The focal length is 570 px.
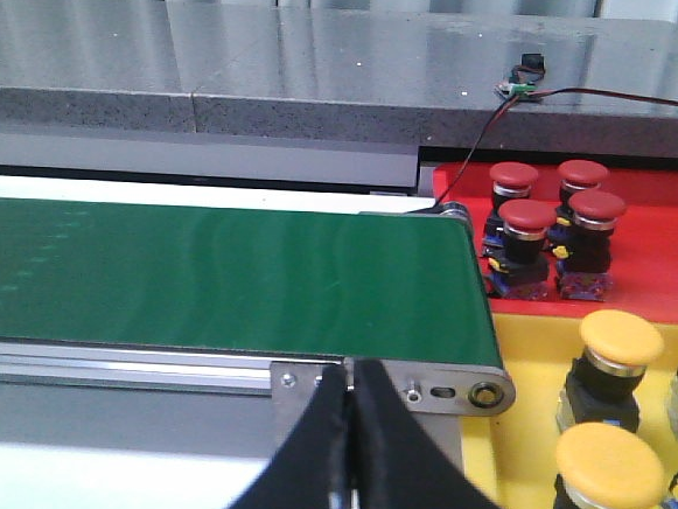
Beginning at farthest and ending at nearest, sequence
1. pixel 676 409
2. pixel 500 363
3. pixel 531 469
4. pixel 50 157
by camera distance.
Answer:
pixel 50 157 > pixel 676 409 > pixel 531 469 > pixel 500 363

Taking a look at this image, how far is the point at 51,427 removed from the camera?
1.038 feet

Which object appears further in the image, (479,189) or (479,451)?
(479,189)

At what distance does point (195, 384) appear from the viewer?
0.918 feet

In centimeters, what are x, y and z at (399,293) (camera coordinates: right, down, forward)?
(3.3, 2.2, 31.6)

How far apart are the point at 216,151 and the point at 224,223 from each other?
22.4cm

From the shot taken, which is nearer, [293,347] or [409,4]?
[293,347]

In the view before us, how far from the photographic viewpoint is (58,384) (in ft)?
0.989

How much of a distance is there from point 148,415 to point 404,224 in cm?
19.4

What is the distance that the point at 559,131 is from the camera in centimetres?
52.8

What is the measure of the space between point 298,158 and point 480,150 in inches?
7.08

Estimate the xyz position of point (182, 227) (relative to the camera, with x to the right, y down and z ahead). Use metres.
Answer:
(-0.102, -0.018, 0.378)

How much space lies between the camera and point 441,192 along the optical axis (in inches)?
20.58

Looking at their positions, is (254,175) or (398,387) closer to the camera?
(398,387)

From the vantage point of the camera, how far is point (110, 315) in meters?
0.295

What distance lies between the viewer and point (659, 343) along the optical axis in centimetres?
27.0

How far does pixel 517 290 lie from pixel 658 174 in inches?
10.02

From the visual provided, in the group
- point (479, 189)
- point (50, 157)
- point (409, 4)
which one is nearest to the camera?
point (479, 189)

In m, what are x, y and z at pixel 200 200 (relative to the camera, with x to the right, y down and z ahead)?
(-0.138, -0.054, 0.574)

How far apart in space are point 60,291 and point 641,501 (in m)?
0.286

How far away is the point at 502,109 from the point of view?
0.523m

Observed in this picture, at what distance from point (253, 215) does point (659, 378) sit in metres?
0.279

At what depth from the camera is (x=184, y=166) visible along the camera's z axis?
0.601 meters
